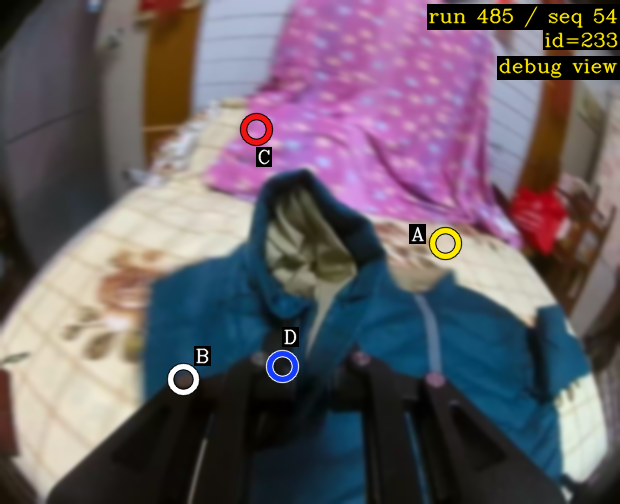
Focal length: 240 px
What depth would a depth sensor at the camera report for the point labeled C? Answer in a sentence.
Measured from the camera, the point labeled C is 26 inches away.

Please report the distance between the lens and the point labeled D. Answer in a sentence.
The picture puts the point labeled D at a depth of 3 inches.

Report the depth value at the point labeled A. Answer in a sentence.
The picture puts the point labeled A at a depth of 25 inches.

